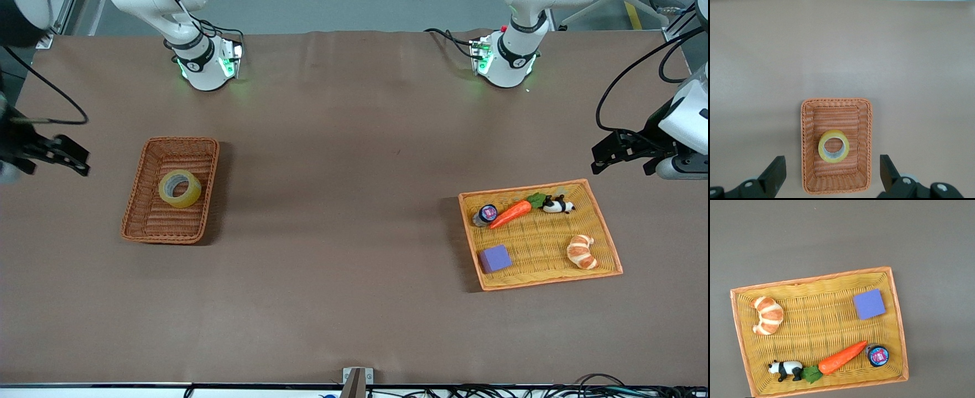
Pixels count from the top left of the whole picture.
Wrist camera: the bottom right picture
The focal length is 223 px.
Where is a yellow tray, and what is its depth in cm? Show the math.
Location: (822, 325)
Endpoints: (740, 346), (902, 322)
Size in the image = √((902 - 740)² + (346 - 322)²) = 164 px
Real size ≈ 39.8 cm
Distance = focal length × real size / size in the image = 223 × 39.8 / 164 = 54.1 cm
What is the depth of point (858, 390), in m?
0.61
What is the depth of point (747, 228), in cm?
58.8
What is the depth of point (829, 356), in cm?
59.3
